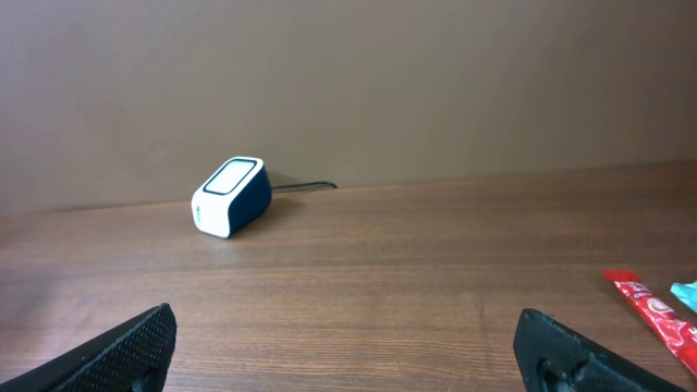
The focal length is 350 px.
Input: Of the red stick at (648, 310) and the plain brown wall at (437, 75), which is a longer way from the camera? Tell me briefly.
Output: Farther: the plain brown wall
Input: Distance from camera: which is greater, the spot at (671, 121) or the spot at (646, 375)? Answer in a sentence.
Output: The spot at (671, 121) is more distant.
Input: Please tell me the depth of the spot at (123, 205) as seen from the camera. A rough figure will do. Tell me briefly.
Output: Maybe 29 inches.
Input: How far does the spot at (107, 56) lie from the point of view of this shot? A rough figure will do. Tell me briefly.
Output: Looks like 23 inches.
